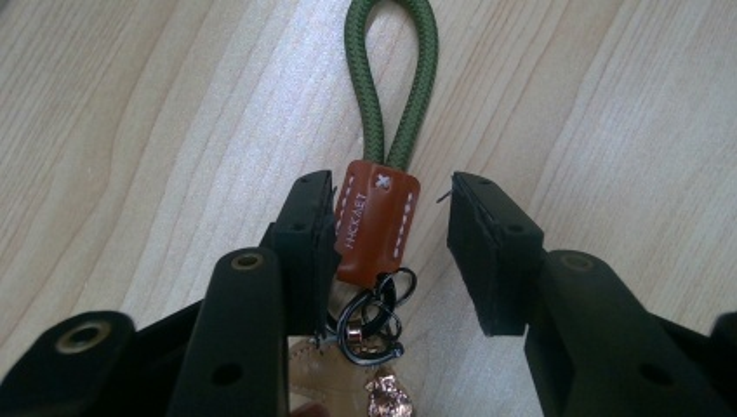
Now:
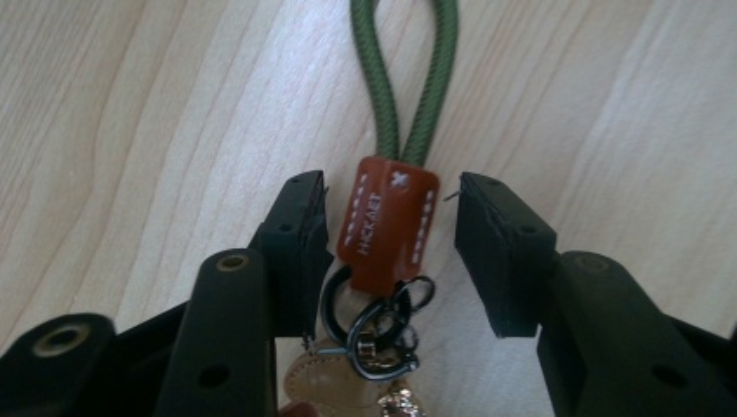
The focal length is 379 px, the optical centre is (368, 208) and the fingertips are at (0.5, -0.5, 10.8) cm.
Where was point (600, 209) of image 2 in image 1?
[567, 211]
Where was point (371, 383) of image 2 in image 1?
[359, 368]
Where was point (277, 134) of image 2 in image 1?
[278, 138]
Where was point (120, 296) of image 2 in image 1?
[128, 283]
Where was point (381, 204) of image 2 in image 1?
[366, 203]
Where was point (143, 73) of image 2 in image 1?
[160, 82]
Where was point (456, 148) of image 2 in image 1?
[438, 154]
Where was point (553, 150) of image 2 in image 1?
[524, 157]
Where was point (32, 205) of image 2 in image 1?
[51, 198]
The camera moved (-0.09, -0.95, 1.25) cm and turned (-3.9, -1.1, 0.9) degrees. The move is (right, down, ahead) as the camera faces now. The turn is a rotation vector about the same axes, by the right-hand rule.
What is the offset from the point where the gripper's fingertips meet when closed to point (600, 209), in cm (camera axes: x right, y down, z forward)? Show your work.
Same point in image 1: (567, 211)
Lens distortion: small
Without the rotation = (567, 211) rotated by (3.9, 1.1, -0.9) degrees = (577, 182)
Shift in y = 182 - 209 = -27 px
Pixels from centre = 182 - 208 = -26 px
Depth = (focal length × move down - pixels from centre × move ahead) / shift = (379 × (-0.95) - (-26) × 1.25) / (-27) = (-360.05 - (-32.5)) / (-27) = -327.55 / (-27) = 12.1 cm
Right of the camera = (x - centre x) × depth / focal length = (600 - 368) × 12.1 / 379 = 7.4 cm
Down from the camera = (y - centre y) × depth / focal length = (209 - 208) × 12.1 / 379 = 0.0 cm
Offset = (right, down, depth) - fingertips = (7.4, 0.0, 12.1) - (0.5, -0.5, 10.8) = (6.9, 0.5, 1.3) cm
Between the fingers? no
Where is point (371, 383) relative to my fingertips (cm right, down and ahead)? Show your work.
Same point in image 1: (359, 368)
Lens distortion: small
Without the rotation = (359, 368) rotated by (3.9, 1.1, -0.9) degrees = (369, 338)
Shift in y = 338 - 383 = -45 px
Pixels from centre = 338 - 208 = 130 px
Depth = (focal length × move down - pixels from centre × move ahead) / shift = (379 × (-0.95) - 130 × 1.25) / (-45) = (-360.05 - 162.5) / (-45) = -522.55 / (-45) = 11.6 cm
Right of the camera = (x - centre x) × depth / focal length = (371 - 368) × 11.6 / 379 = 0.1 cm
Down from the camera = (y - centre y) × depth / focal length = (383 - 208) × 11.6 / 379 = 5.4 cm
Offset = (right, down, depth) - fingertips = (0.1, 5.4, 11.6) - (0.5, -0.5, 10.8) = (-0.4, 5.9, 0.8) cm
Between the fingers? no
